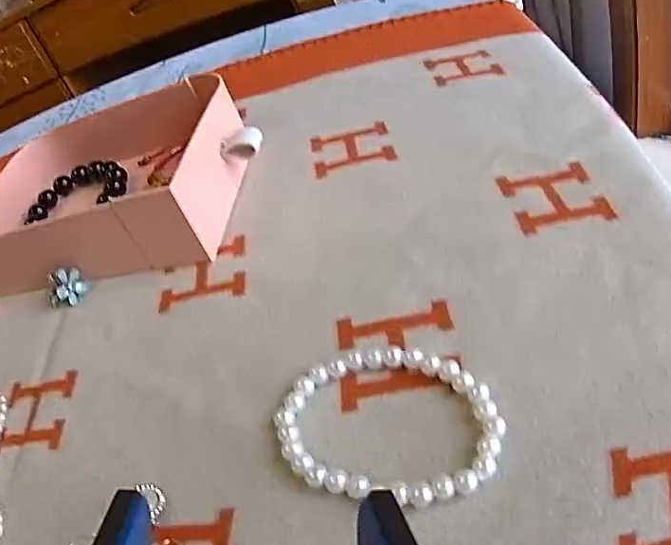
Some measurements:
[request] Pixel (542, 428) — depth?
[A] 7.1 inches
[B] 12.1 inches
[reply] [A] 7.1 inches
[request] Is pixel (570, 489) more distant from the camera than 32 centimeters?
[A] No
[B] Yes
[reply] [A] No
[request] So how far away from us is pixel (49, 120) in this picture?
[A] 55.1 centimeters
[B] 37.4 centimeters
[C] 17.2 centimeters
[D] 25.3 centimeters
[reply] [A] 55.1 centimeters
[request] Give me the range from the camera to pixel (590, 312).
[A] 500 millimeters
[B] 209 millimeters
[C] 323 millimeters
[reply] [B] 209 millimeters
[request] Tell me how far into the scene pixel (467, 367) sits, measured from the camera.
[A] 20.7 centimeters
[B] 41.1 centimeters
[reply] [A] 20.7 centimeters
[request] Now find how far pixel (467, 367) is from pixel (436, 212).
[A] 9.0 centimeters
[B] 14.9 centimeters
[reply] [A] 9.0 centimeters
